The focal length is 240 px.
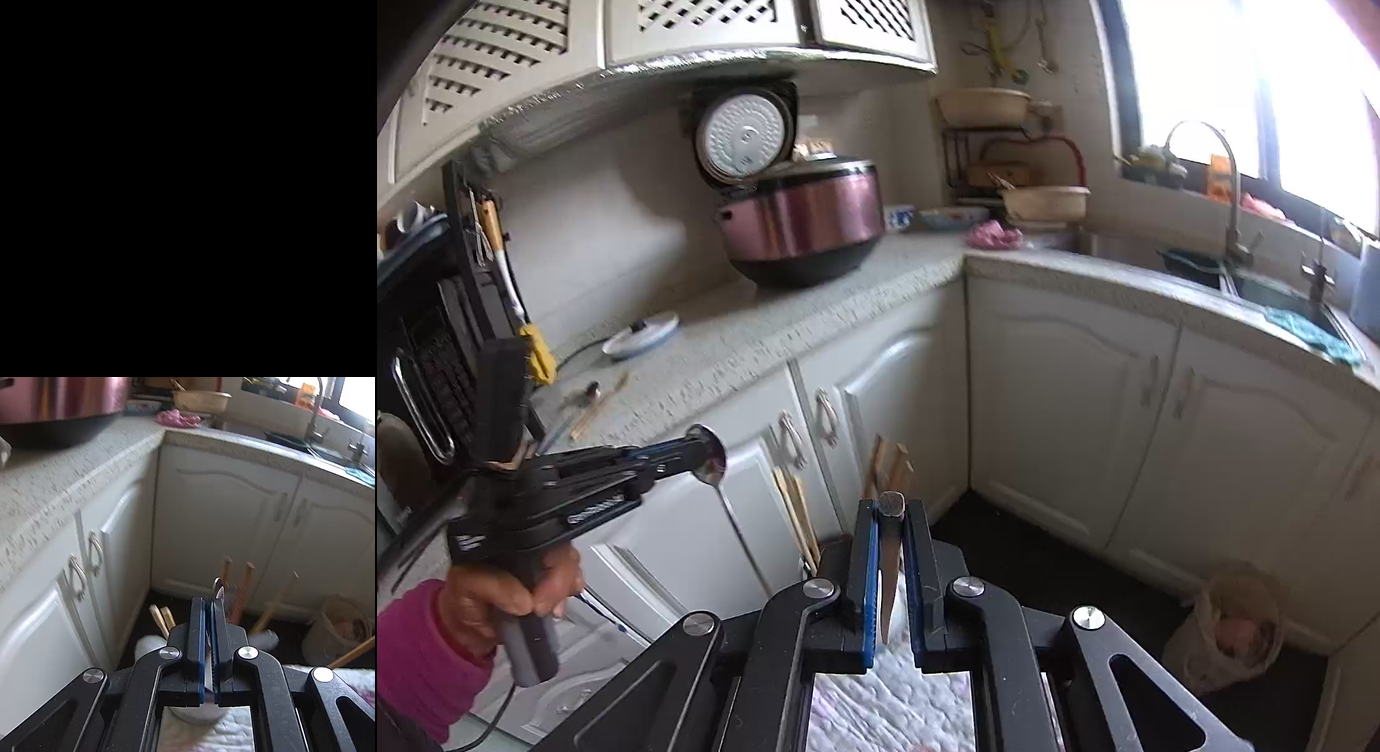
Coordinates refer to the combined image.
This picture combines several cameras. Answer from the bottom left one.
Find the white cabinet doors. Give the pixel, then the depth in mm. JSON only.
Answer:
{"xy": [220, 519], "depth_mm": 824}

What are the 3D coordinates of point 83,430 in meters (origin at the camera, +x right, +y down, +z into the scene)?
(-0.212, -0.259, 0.399)

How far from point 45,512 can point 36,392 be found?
27.4 centimetres

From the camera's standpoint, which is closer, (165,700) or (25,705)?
(165,700)

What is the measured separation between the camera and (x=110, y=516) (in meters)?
0.50

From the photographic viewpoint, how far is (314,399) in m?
0.88

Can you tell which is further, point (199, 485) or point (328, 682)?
point (199, 485)

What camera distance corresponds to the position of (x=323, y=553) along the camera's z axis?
0.81m

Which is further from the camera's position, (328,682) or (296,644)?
(296,644)

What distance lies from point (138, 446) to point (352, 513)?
71.5 cm

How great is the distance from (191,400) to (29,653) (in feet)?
3.10

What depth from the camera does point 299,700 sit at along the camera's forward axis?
0.06 m

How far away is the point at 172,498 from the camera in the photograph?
806 mm

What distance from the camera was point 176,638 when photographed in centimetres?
9.5

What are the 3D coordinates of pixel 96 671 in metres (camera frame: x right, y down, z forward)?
(-0.031, 0.036, 0.071)

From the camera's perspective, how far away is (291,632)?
1.06 m

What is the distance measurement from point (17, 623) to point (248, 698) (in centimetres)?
31.4

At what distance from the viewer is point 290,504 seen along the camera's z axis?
72.7cm
